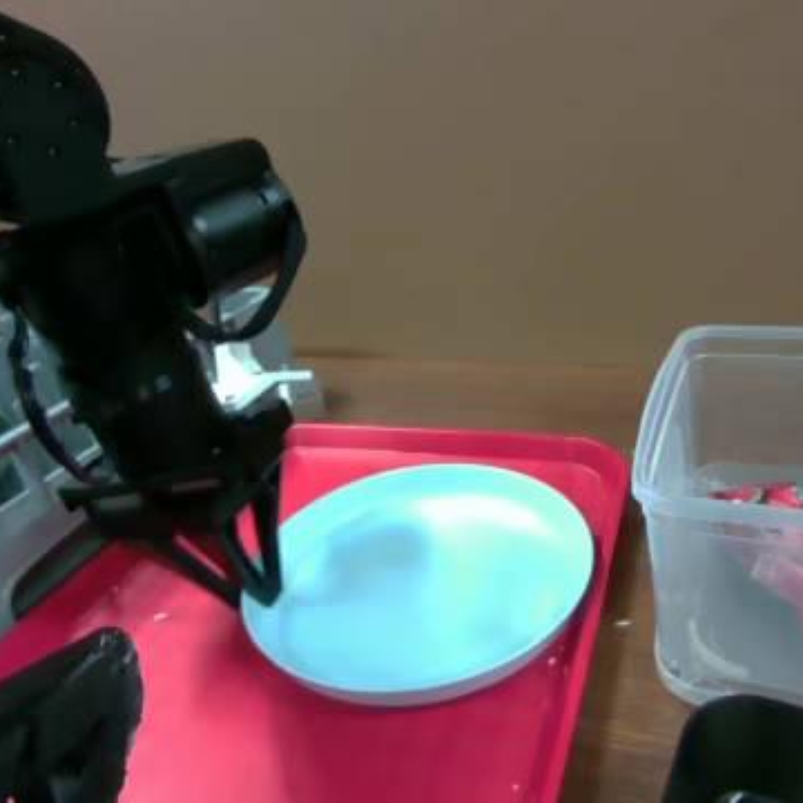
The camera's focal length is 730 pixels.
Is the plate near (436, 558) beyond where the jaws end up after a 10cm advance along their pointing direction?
yep
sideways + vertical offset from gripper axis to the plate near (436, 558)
3.0cm to the left; 18.2cm down
